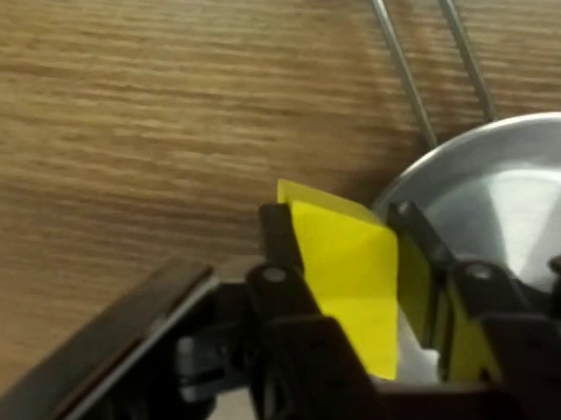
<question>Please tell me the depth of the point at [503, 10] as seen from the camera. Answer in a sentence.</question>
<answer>The point at [503, 10] sits about 0.217m away.</answer>
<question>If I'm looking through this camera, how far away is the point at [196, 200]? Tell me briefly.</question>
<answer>Roughly 0.232m from the viewpoint.</answer>
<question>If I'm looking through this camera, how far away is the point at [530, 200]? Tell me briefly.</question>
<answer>Somewhere near 0.229m.</answer>
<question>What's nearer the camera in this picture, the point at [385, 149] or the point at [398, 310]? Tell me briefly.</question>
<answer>Looks like the point at [398, 310].</answer>
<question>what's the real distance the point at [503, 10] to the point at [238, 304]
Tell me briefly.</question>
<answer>Around 0.153m.</answer>
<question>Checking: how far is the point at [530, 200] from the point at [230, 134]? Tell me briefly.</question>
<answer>About 0.108m apart.</answer>
